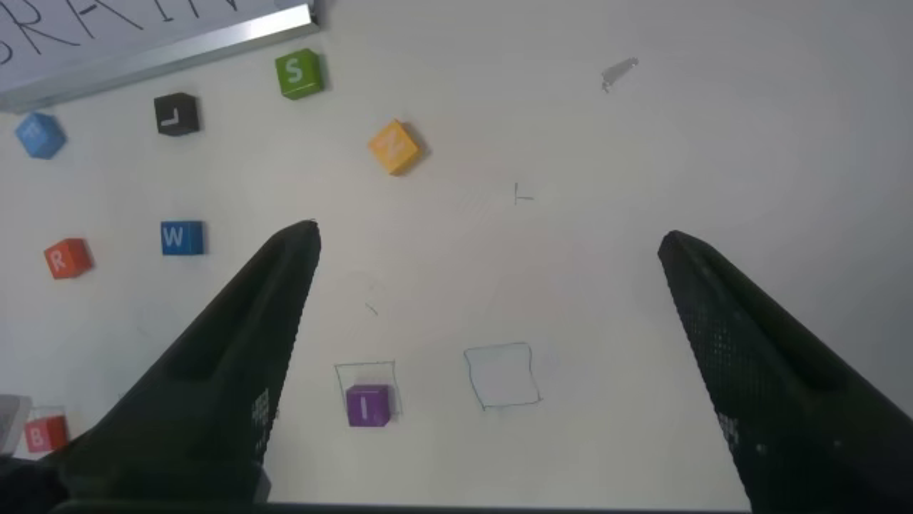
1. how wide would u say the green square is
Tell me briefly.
The green square: about 1.3 inches.
